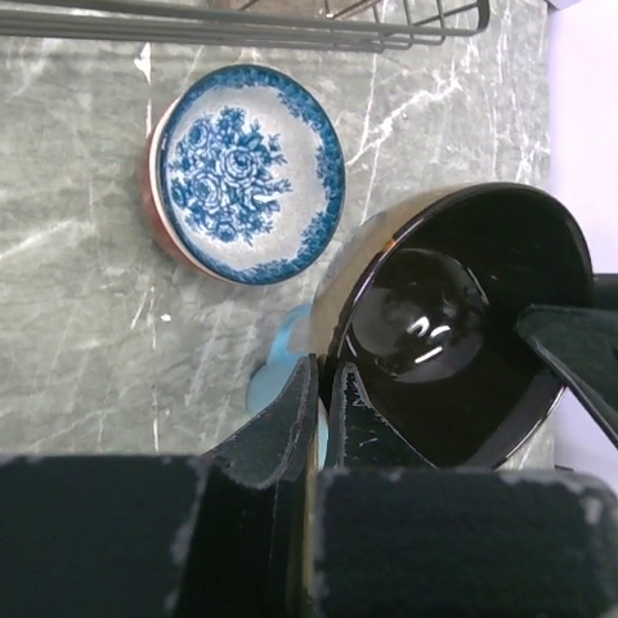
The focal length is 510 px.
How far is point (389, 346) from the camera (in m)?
0.21
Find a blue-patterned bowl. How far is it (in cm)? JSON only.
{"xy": [249, 153], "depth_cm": 32.0}
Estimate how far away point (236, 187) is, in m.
0.32
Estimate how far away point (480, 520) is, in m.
0.03
